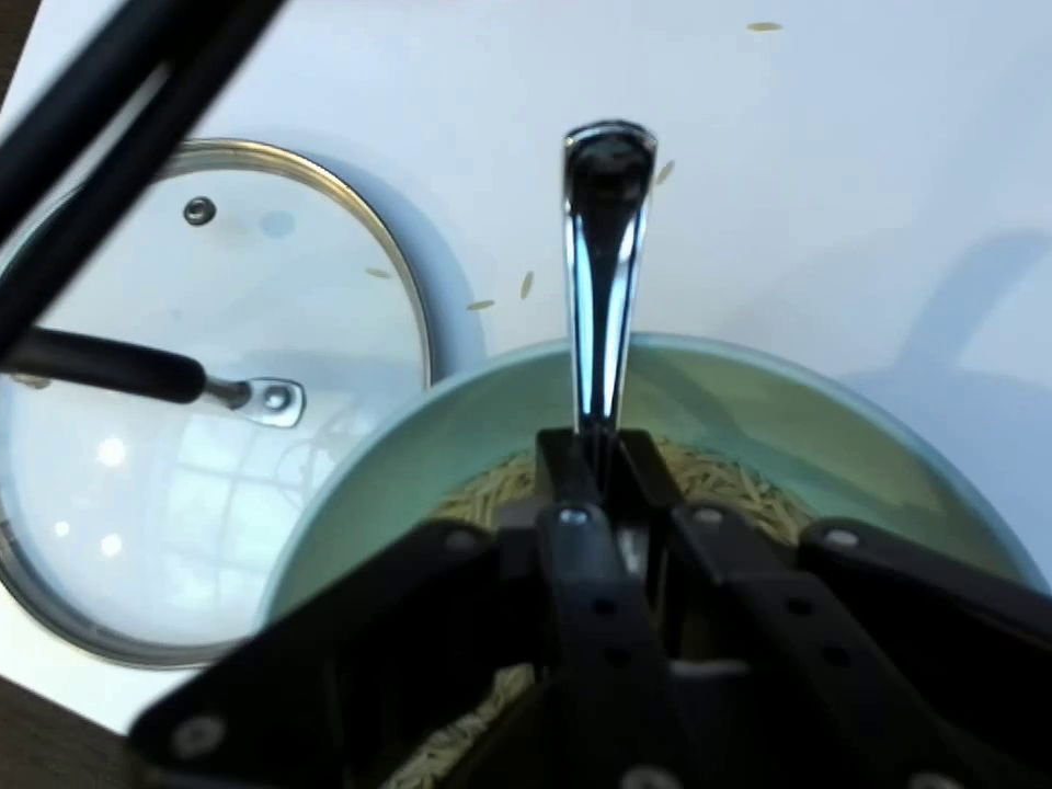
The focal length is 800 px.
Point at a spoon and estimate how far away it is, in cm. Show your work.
Location: (599, 274)
Opposite edges: (610, 121), (610, 423)
Span in the image = 423 - 121 = 302 px
Actual span ≈ 5.9 cm
Distance from the camera = focal length · actual span / span in the image = 800 · 5.9 / 302 = 15.6 cm
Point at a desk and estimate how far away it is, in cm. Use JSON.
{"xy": [834, 175], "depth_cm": 22.7}
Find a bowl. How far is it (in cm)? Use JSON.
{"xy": [865, 460], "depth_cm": 17.5}
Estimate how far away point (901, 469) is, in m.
0.172
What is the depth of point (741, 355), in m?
0.171
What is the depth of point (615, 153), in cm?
14.9
